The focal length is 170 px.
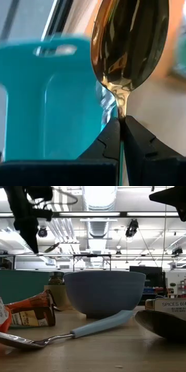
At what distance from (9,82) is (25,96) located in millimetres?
34

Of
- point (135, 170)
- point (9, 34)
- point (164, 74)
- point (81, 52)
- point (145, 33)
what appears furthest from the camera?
point (9, 34)

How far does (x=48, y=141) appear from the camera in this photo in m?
0.31

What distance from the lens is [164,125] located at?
254 mm

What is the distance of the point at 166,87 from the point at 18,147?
0.25 meters

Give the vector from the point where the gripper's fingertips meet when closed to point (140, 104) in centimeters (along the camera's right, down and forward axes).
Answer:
(6.0, -0.2, 15.9)

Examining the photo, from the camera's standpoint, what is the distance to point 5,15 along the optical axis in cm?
144.5

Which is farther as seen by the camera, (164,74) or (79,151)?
(79,151)

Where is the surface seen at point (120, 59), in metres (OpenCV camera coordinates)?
(0.016, -0.019, 0.096)

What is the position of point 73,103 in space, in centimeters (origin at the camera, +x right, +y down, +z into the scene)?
(-3.3, 1.8, 29.1)

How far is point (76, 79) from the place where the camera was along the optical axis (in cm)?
28.9

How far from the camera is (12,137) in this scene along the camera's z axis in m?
0.26

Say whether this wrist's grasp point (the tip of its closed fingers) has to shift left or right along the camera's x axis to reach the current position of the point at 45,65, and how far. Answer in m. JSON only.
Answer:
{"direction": "left", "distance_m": 0.090}

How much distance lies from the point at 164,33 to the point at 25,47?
174 millimetres

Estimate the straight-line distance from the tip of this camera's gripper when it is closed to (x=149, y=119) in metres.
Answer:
0.17

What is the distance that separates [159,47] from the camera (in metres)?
0.09

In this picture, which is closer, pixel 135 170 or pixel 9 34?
pixel 135 170

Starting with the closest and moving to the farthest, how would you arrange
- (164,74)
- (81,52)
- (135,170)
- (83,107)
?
(135,170) < (81,52) < (164,74) < (83,107)

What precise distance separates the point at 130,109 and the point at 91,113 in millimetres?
65

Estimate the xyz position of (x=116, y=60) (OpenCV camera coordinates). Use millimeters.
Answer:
(13, -19, 96)

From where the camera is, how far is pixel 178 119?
247 millimetres

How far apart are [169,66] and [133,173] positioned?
8.79 inches

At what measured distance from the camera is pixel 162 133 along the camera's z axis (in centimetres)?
25.4

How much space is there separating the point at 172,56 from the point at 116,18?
7.86 inches

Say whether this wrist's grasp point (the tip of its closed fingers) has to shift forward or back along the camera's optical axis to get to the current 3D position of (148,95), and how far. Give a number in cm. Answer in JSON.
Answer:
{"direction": "forward", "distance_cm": 15.5}

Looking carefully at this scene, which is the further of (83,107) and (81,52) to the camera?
(83,107)

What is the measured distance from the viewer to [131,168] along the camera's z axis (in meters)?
0.07
